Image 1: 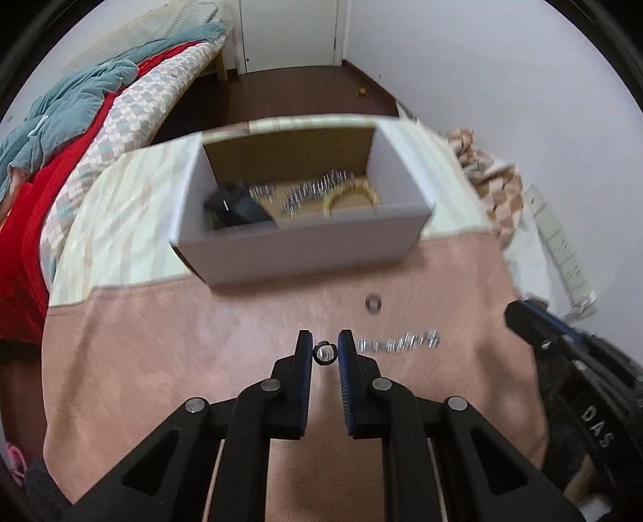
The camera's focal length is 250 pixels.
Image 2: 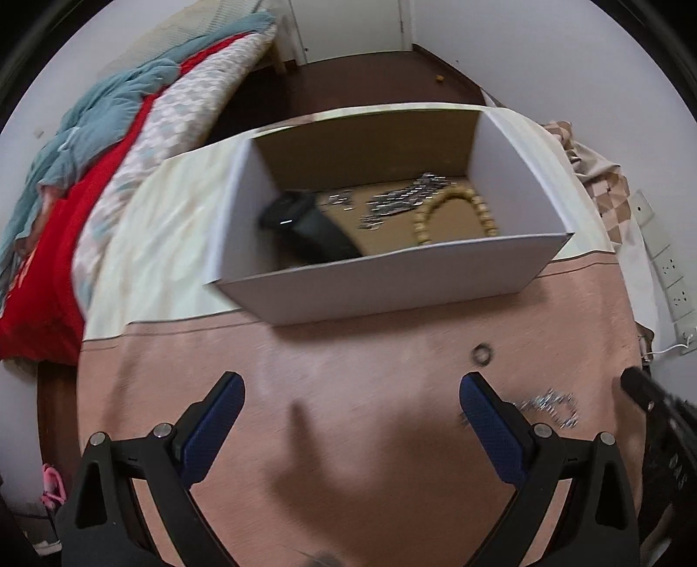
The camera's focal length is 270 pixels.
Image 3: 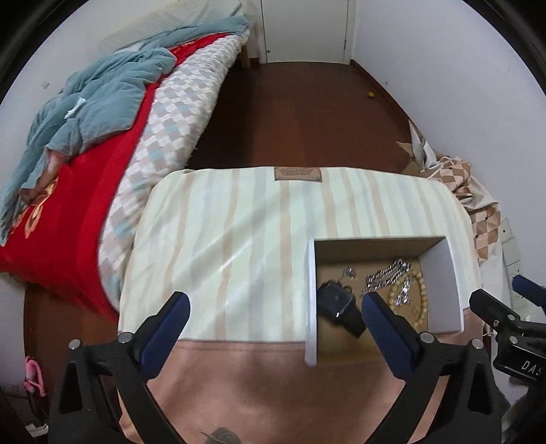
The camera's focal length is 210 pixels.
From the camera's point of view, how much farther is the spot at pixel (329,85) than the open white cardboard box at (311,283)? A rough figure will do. about 1115 millimeters
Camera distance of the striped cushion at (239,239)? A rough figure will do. about 277 millimeters
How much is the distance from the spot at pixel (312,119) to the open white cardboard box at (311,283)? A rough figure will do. about 1162 millimeters
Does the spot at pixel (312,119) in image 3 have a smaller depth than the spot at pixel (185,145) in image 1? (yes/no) no
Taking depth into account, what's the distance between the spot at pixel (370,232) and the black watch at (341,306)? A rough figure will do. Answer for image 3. about 132 millimeters
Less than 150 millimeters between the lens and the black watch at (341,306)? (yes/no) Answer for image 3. no
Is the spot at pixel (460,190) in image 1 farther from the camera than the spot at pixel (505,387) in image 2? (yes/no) yes
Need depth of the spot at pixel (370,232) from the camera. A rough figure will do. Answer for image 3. about 276 millimeters
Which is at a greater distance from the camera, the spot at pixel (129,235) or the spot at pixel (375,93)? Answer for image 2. the spot at pixel (375,93)
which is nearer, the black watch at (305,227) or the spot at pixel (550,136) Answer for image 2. the black watch at (305,227)
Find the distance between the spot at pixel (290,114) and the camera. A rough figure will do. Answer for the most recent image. about 1112 millimeters
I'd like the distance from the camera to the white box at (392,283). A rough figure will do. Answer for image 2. about 128 millimeters
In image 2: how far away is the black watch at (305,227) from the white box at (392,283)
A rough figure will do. about 60 millimeters
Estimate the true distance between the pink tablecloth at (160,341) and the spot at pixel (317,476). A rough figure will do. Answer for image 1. about 164 millimeters
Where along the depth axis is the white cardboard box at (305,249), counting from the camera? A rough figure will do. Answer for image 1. about 172 millimeters
